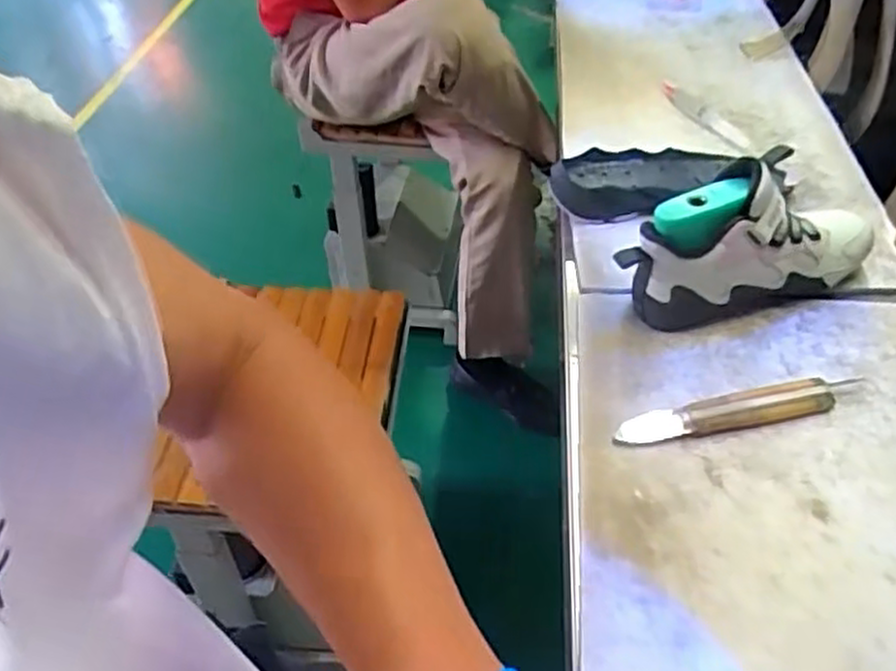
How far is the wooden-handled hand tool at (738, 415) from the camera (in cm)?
56.6
